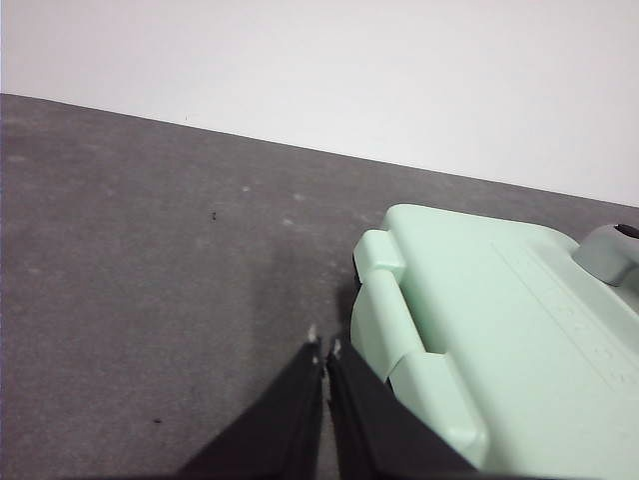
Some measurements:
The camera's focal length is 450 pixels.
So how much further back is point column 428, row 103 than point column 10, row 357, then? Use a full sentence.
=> Behind point column 10, row 357, at a greater camera distance, sits point column 428, row 103, by 446 mm.
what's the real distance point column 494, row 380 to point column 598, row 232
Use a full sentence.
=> The straight-line distance between point column 494, row 380 and point column 598, row 232 is 176 mm.
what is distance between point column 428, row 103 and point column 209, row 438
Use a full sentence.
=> In the real scene, point column 428, row 103 and point column 209, row 438 are separated by 602 mm, point to point.
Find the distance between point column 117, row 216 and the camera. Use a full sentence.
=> The camera's distance to point column 117, row 216 comes out to 413 mm.
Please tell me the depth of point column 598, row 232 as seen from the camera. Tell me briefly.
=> Point column 598, row 232 sits 315 mm from the camera.
